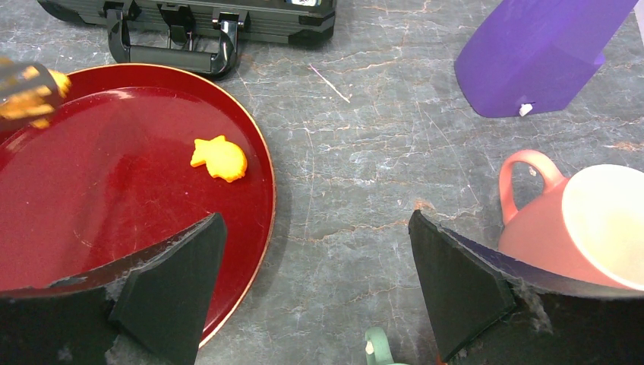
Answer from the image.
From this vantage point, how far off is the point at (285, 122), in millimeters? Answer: Looks like 343 mm.
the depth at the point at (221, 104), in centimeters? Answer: I'd estimate 33 cm.
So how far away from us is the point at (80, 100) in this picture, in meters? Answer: It's 0.34 m away.
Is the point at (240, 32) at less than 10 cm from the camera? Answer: No
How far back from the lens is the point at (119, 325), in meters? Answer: About 0.07 m.
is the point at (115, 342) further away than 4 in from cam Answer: No
